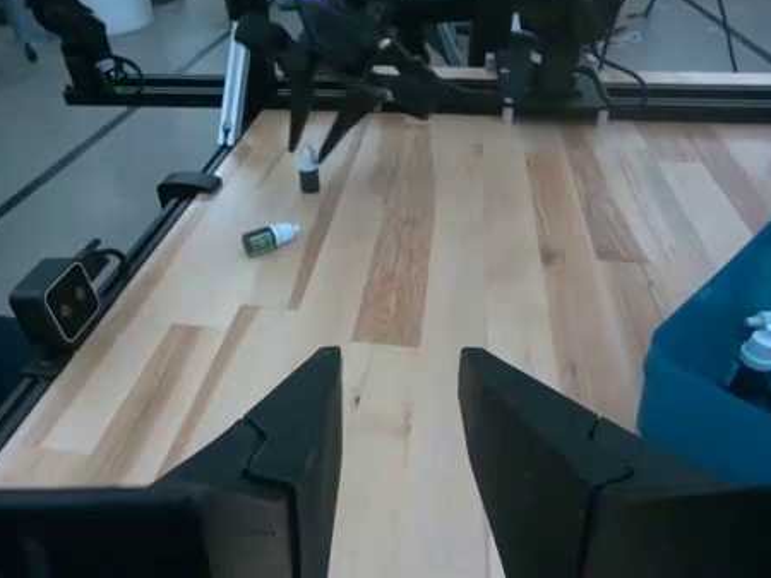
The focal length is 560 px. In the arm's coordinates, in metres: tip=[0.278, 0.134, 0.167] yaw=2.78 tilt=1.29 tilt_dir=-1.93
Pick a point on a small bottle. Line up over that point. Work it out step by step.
Small bottle: at (268, 237)
Spot straight below the gripper: below the image
Offset right in the image: about -0.076 m
Offset up in the image: about 0.309 m
Image right, in the arm's axes = (cos(yaw), sin(yaw)) = (cos(2.78), sin(2.78)) = (-0.935, 0.354)
Image up, in the arm's axes = (-sin(yaw), cos(yaw)) = (-0.354, -0.935)
Move = offset right * image right + offset up * image up = -0.076 * (-0.935, 0.354) + 0.309 * (-0.354, -0.935) = (-0.038, -0.316) m
Goal = tip + move = (0.278, 0.134) + (-0.038, -0.316) = (0.240, -0.182) m
Distance to move = sqrt((-0.038)^2 + (-0.316)^2) = 0.318 m
Lined up already (within 0.02 m)? 0.318 >= 0.02, so no
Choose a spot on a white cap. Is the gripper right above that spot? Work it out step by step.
White cap: at (759, 354)
Spot straight below the gripper: below the image
Offset right in the image: about 0.218 m
Offset up in the image: about 0.144 m
Image right, in the arm's axes = (cos(yaw), sin(yaw)) = (cos(2.78), sin(2.78)) = (-0.935, 0.354)
Image up, in the arm's axes = (-sin(yaw), cos(yaw)) = (-0.354, -0.935)
Move = offset right * image right + offset up * image up = 0.218 * (-0.935, 0.354) + 0.144 * (-0.354, -0.935) = (-0.255, -0.057) m
Goal = tip + move = (0.278, 0.134) + (-0.255, -0.057) = (0.023, 0.077) m
Distance to move = sqrt((-0.255)^2 + (-0.057)^2) = 0.261 m
Lined up (within 0.02 m)? 0.261 >= 0.02, so no
